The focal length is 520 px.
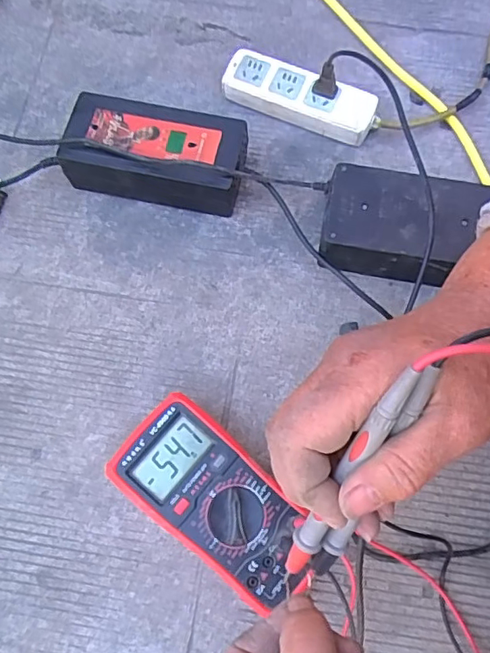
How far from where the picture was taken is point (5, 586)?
1.437 ft

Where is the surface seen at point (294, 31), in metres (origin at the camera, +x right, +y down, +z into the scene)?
(0.060, -0.358, 0.635)

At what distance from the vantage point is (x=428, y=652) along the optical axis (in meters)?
0.424

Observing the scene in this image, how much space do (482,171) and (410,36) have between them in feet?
0.672

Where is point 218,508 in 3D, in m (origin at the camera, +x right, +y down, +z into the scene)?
(-0.021, 0.146, 0.418)

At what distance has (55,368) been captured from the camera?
0.499m

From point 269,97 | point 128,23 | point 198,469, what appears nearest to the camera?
point 198,469

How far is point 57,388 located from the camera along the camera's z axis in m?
0.493

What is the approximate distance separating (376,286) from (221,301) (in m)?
0.158

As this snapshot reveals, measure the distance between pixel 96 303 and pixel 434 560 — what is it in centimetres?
38.7

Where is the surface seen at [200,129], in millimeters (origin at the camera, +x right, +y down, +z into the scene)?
(-44, -195, 516)

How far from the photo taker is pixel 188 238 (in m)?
0.546

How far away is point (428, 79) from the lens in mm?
617

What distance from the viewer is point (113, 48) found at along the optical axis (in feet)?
2.045

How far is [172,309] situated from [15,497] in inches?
8.65

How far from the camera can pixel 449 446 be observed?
8.16 inches

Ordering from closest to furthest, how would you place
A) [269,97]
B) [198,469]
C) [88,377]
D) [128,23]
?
1. [198,469]
2. [88,377]
3. [269,97]
4. [128,23]

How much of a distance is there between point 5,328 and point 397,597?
17.04 inches

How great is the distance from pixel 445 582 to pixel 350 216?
0.331 m

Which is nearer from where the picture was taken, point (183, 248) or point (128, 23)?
point (183, 248)

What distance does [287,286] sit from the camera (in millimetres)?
528

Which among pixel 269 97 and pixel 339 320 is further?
pixel 269 97

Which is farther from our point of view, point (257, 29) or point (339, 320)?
point (257, 29)
